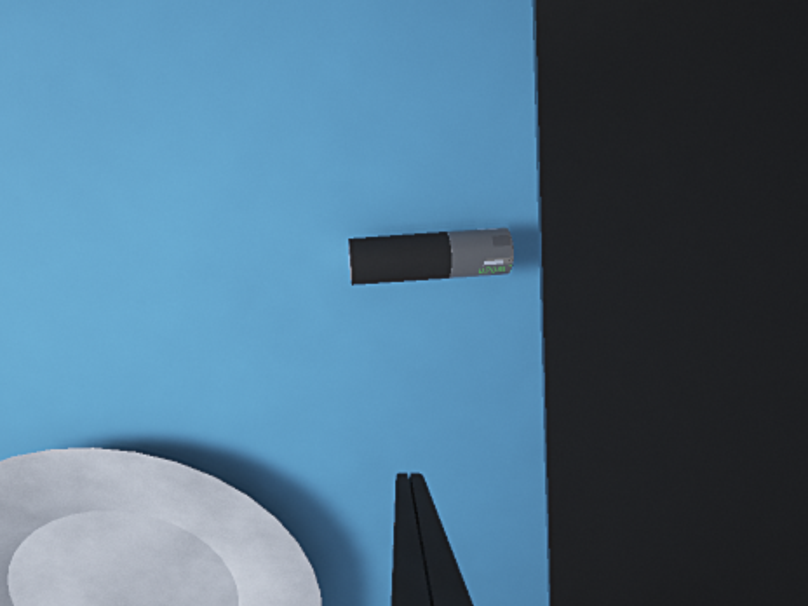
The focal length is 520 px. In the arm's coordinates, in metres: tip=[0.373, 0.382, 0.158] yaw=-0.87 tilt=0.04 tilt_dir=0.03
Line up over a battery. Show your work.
Battery: pixel (430, 256)
Going straight down, the gripper lands at: (365, 277)
Error right in the picture ≈ 0.026 m
Error up in the picture ≈ 0.016 m
Picture right, in the arm's axes = (cos(yaw), sin(yaw)) = (cos(-0.87), sin(-0.87)) = (0.645, -0.764)
Picture up, in the arm's axes = (-sin(yaw), cos(yaw)) = (0.764, 0.645)
Move = error right × picture right + error up × picture up = 0.026 × (0.645, -0.764) + 0.016 × (0.764, 0.645) = (0.029, -0.010) m
Target = tip + move = (0.373, 0.382) + (0.029, -0.010) = (0.402, 0.372) m
Distance to move = √(0.029² + (-0.010)²) = 0.031 m
Already lined up (within 0.02 m)? 0.031 ≥ 0.02, so no
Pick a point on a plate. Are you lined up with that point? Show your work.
Plate: pixel (114, 591)
Going straight down, the gripper lands at: (365, 277)
Error right in the picture ≈ -0.154 m
Error up in the picture ≈ -0.203 m
Picture right, in the arm's axes = (cos(yaw), sin(yaw)) = (cos(-0.87), sin(-0.87)) = (0.645, -0.764)
Picture up, in the arm's axes = (-sin(yaw), cos(yaw)) = (0.764, 0.645)
Move = error right × picture right + error up × picture up = -0.154 × (0.645, -0.764) + (-0.203) × (0.764, 0.645) = (-0.254, -0.013) m
Target = tip + move = (0.373, 0.382) + (-0.254, -0.013) = (0.119, 0.369) m
Distance to move = √((-0.254)² + (-0.013)²) = 0.254 m
Lined up (within 0.02 m)? 0.254 ≥ 0.02, so no
